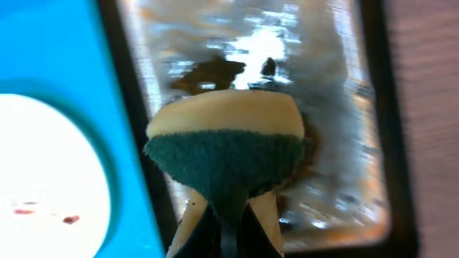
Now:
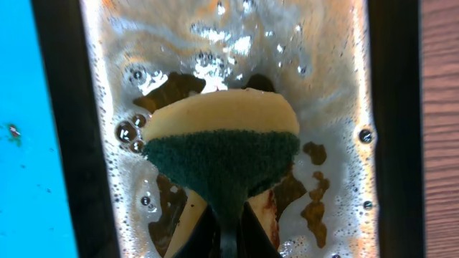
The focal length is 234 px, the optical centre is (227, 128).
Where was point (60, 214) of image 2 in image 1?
[131, 174]
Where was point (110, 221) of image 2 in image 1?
[164, 176]
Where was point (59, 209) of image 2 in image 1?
[129, 170]
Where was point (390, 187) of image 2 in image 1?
[392, 134]
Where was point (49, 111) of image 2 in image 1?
[115, 100]
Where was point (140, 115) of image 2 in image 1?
[177, 95]
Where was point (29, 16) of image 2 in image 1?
[95, 34]
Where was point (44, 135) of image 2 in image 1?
[114, 117]
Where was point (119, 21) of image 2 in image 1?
[154, 26]
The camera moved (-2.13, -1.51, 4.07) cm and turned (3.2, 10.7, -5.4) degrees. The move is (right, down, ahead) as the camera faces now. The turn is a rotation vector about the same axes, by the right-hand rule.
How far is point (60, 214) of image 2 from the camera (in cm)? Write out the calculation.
In image 1: (131, 174)
Lens distortion: small
Without the rotation = (131, 174) rotated by (-3.2, -10.7, 5.4) degrees = (68, 181)
Parallax in y = 181 − 214 = -33 px
Pixels from centre = 181 − 128 = 53 px
Depth = (focal length × move down − pixels from centre × move ahead) / parallax = (234 × (-1.51) − 53 × 4.07) / (-33) = (-353.34 − 215.71) / (-33) = -569.05 / (-33) = 17.2 cm
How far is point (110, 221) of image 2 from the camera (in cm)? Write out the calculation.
In image 1: (164, 176)
Lens distortion: small
Without the rotation = (164, 176) rotated by (-3.2, -10.7, 5.4) degrees = (107, 185)
Parallax in y = 185 − 221 = -36 px
Pixels from centre = 185 − 128 = 57 px
Depth = (focal length × move down − pixels from centre × move ahead) / parallax = (234 × (-1.51) − 57 × 4.07) / (-36) = (-353.34 − 231.99) / (-36) = -585.33 / (-36) = 16.3 cm
